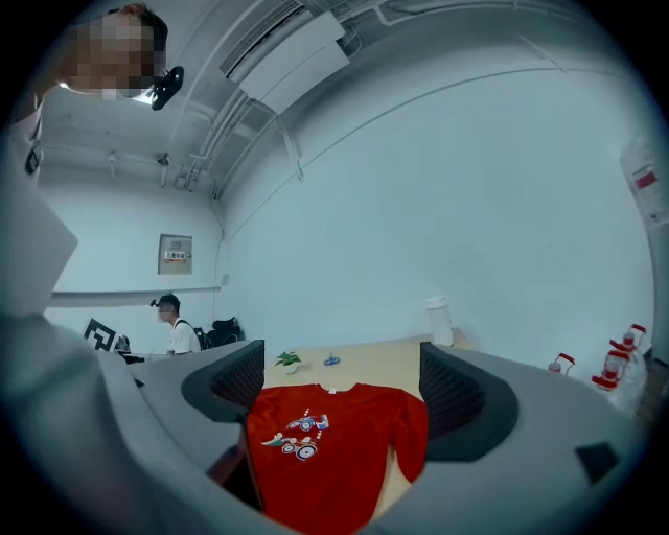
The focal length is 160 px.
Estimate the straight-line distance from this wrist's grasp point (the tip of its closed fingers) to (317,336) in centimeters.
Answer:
108.7

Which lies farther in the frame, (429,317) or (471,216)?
(471,216)

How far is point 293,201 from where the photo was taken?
4.160 ft

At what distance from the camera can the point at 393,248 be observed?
2.668 feet

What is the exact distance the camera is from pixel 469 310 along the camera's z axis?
58.6cm

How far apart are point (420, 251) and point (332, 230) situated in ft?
1.832

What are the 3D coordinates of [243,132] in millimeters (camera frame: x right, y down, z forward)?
(-1151, -1678, 1450)

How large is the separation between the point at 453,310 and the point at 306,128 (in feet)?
6.102

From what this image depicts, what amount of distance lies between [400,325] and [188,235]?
8.851 feet

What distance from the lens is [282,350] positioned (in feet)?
4.313

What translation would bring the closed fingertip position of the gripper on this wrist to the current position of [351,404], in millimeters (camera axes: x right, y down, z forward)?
(48, 289, 209)

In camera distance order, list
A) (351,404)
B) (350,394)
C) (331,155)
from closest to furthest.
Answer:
(351,404), (350,394), (331,155)

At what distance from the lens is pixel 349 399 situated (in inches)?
13.29

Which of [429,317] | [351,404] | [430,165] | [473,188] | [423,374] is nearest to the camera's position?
[423,374]

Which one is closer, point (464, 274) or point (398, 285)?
point (464, 274)

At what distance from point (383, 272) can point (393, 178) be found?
1.795ft

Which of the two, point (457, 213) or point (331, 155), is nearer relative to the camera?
point (457, 213)

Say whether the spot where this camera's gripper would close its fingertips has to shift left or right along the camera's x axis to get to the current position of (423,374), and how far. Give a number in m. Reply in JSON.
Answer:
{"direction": "right", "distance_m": 0.056}

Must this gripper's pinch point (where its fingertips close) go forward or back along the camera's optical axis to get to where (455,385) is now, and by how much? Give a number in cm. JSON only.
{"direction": "back", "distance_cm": 6.1}

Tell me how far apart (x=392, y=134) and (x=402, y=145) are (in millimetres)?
130

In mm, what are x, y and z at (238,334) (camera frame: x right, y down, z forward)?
(-1157, 823, 1642)

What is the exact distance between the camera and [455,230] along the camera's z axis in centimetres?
64.1

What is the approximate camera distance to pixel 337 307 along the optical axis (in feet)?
3.272

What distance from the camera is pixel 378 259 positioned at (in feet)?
2.807

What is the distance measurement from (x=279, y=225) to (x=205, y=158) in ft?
5.411

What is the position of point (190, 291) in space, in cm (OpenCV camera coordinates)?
(-189.0, 32.2, 163.3)

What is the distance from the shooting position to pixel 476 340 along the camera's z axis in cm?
55.2
